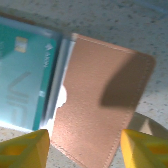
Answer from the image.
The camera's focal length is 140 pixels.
Which of pixel (126, 59) and pixel (43, 115) is the camera farther from?
Pixel (43, 115)
Is the rounded notch seen at (62, 100) farther from the camera than pixel (149, 117)?
No
Can you tell if pixel (74, 50) is closer to the camera than pixel (136, 137)?
No
Where along the depth axis is the credit card seen at (12, 80), counting from the camera?
Approximately 115 mm
How far away does pixel (40, 76) sit from the point where this was shot?
Approximately 114 mm
